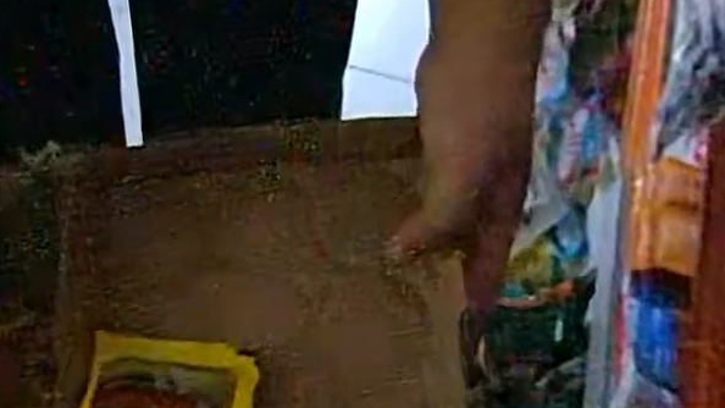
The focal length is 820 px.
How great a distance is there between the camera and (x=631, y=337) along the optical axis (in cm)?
65.5

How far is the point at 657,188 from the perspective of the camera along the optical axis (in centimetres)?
70.2

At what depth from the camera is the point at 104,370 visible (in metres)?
0.362

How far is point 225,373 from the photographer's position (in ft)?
1.194

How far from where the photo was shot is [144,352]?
37.0cm

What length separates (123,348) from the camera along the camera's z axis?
1.213 feet

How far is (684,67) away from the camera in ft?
1.852

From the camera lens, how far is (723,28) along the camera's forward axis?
520 millimetres

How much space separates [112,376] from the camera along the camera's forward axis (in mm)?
362
